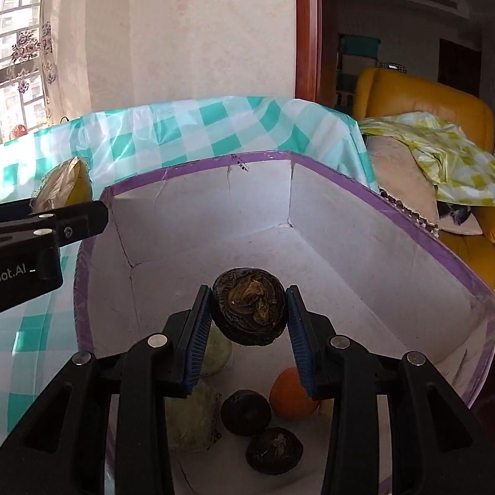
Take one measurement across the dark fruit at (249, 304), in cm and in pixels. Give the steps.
Physical size ≈ 3.6 cm
Opposite edges: (248, 346), (250, 267)
Apparent size = sqrt((250 - 248)^2 + (346 - 267)^2) = 79 px
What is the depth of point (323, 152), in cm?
32.3
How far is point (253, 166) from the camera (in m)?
0.323
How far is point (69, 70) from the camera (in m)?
0.780
